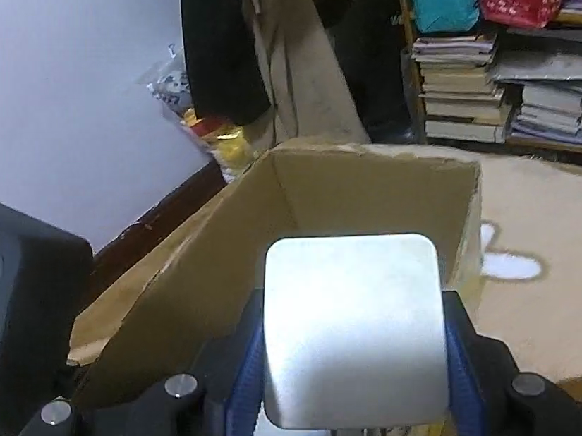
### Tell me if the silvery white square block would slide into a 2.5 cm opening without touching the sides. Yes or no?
no

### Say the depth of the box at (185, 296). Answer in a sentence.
From where the picture was taken, the box at (185, 296) is about 22.0 cm away.

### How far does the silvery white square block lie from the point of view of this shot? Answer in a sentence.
Seen from the camera, the silvery white square block lies at a depth of 9.8 cm.

